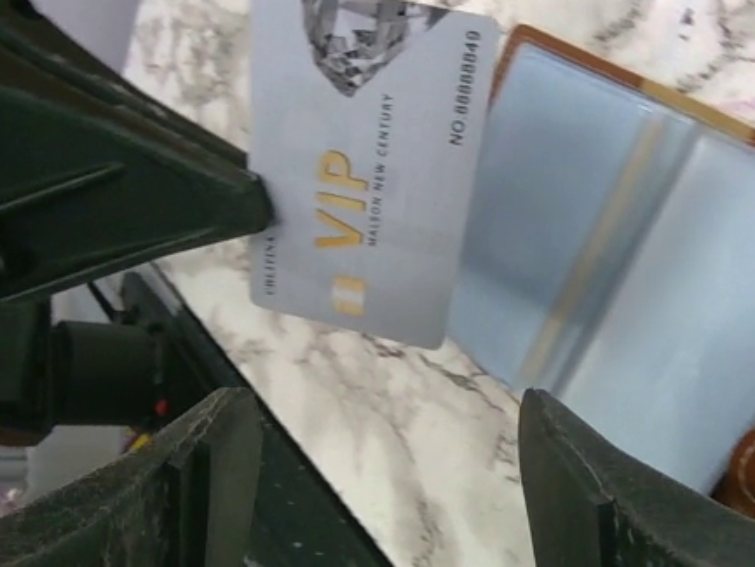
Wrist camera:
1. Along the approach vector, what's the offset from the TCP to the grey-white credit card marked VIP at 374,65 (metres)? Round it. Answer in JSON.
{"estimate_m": 0.06}
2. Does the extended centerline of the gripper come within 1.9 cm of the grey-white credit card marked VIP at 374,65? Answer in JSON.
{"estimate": false}
